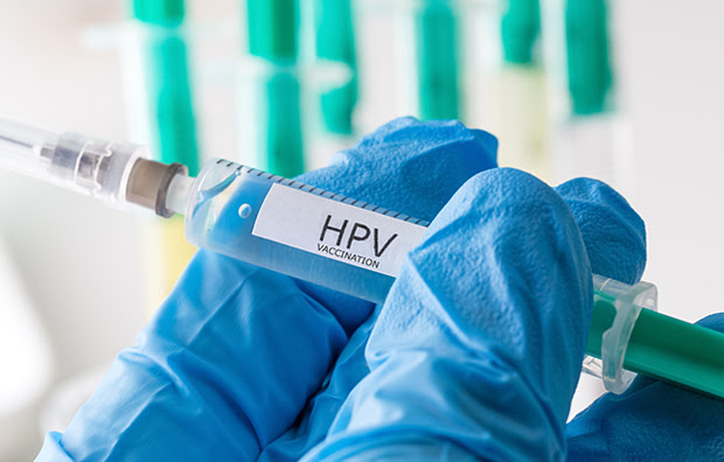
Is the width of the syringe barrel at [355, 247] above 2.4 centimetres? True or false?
false
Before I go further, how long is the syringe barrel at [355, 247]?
Somewhere around 7.0 centimetres.
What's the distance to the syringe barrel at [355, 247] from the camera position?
Around 18.2 centimetres.
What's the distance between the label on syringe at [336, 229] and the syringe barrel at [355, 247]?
Roughly 0.4 centimetres.
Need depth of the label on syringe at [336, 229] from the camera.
Maybe 18.3 centimetres.
